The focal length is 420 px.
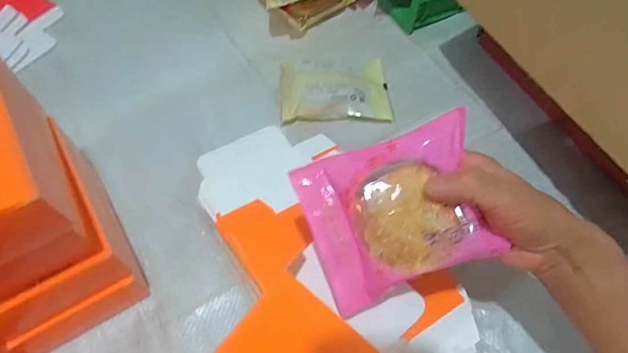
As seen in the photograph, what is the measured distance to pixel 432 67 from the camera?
1.718 feet

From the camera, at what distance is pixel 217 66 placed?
0.532 m

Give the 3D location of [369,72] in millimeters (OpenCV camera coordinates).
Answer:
(68, -127, 511)

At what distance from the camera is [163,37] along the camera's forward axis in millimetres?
565

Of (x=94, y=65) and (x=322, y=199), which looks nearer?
(x=322, y=199)

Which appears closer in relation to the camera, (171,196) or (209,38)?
(171,196)

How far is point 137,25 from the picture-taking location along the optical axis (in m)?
0.576

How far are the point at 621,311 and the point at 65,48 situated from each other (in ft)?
2.097

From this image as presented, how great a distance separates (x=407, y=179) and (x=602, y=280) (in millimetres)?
147

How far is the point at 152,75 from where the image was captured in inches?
20.81

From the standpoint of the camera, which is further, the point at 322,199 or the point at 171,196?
the point at 171,196

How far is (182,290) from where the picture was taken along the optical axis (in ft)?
1.242

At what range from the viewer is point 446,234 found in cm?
25.7

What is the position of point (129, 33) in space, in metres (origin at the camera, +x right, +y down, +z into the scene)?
(-0.248, -0.192, 0.566)

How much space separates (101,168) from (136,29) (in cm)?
23.7

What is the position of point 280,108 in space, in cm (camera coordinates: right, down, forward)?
(-3.8, -7.7, 47.5)

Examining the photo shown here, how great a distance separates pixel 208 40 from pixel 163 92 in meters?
0.102

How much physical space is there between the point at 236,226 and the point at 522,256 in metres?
0.227

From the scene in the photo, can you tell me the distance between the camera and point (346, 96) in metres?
0.472

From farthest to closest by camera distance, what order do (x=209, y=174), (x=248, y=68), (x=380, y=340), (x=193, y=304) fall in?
(x=248, y=68) > (x=209, y=174) > (x=193, y=304) > (x=380, y=340)

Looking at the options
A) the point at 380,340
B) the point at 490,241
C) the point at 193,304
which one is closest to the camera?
the point at 490,241

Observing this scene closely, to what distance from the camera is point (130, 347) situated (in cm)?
35.4

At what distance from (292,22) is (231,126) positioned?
0.166 m
